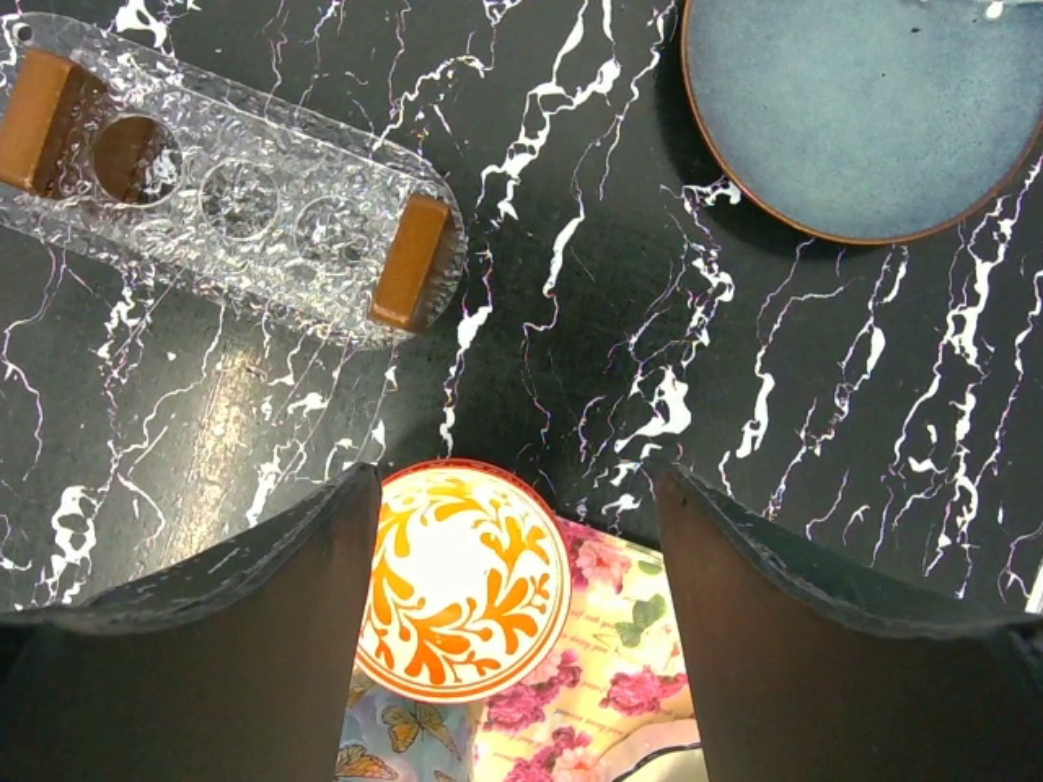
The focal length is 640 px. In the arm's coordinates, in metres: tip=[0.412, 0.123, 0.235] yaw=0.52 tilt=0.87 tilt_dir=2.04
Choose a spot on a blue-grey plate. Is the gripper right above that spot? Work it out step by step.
Blue-grey plate: at (871, 121)
Where the gripper would land: (505, 431)
Gap right in the picture ≈ 0.212 m
Gap up in the picture ≈ 0.178 m
Picture right, in the arm's axes = (cos(yaw), sin(yaw)) = (cos(0.52), sin(0.52)) = (0.868, 0.497)
Picture up, in the arm's axes = (-sin(yaw), cos(yaw)) = (-0.497, 0.868)
Move = gap right × picture right + gap up × picture up = 0.212 × (0.868, 0.497) + 0.178 × (-0.497, 0.868) = (0.096, 0.260) m
New position = tip + move = (0.412, 0.123) + (0.096, 0.260) = (0.508, 0.383) m
Distance to move = √(0.096² + 0.260²) = 0.277 m
Lined up (within 0.02 m)? 0.277 ≥ 0.02, so no
